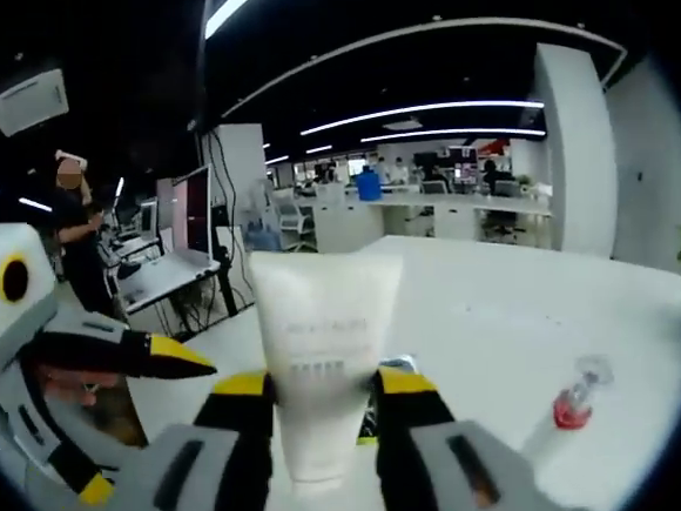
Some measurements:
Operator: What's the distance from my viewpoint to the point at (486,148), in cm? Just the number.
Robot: 426
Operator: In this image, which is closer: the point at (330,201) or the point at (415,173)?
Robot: point at (330,201)
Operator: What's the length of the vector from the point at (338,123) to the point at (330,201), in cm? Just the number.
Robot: 268
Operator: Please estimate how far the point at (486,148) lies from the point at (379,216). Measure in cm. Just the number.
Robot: 353
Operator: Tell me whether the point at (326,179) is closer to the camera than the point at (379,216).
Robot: no
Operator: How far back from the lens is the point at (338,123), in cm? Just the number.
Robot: 479
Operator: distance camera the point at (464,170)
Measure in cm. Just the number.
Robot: 430
